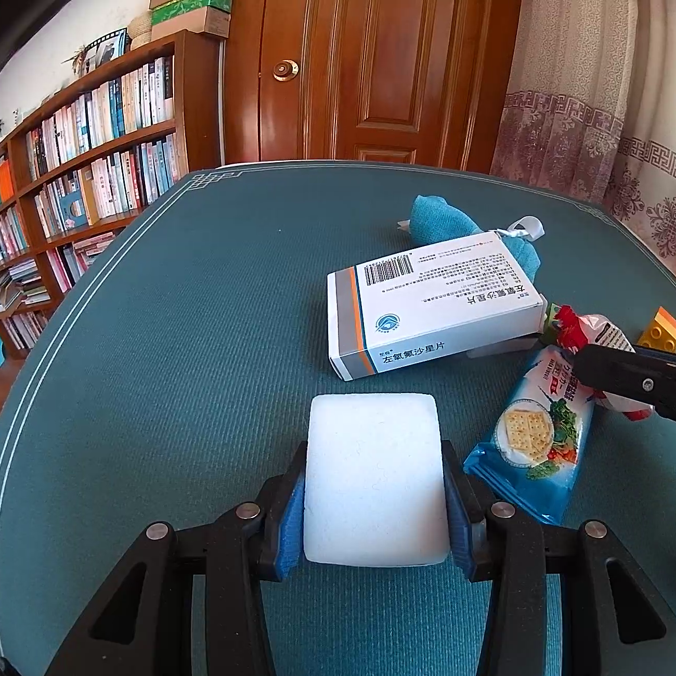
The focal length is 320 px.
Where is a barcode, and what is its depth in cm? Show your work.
Position in the image: (397, 266)
Endpoints: (365, 276), (410, 262)
Apparent span = √((410 − 365)² + (276 − 262)²) = 47 px
Real span ≈ 2.5 cm
Depth = focal length × real span / apparent span = 320 × 2.5 / 47 = 17.0 cm
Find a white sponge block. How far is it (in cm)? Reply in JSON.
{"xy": [374, 494], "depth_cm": 9.3}
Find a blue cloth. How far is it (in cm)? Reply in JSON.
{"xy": [434, 221], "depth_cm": 21.2}
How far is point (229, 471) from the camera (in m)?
0.120
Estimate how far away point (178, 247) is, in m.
0.231
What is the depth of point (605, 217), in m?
0.440
